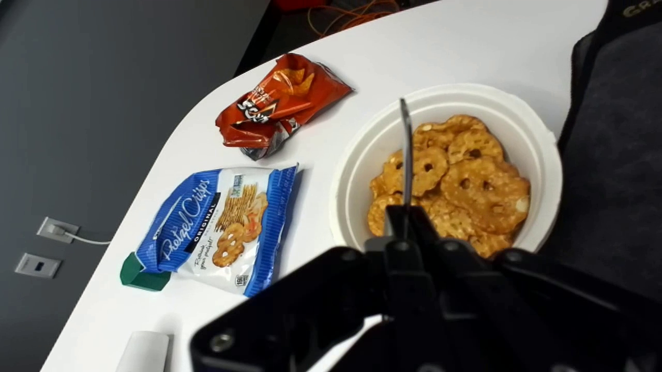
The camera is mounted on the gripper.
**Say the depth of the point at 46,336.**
Somewhere near 143.4 cm.

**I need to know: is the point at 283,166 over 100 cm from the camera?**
no

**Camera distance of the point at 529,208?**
Maybe 23.7 cm.

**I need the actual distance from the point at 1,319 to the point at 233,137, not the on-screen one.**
Straight line: 148.0 cm.

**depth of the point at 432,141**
29.7 cm.

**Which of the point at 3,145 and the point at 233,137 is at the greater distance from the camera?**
Farther: the point at 3,145

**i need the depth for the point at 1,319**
The point at 1,319 sits about 132.1 cm away.

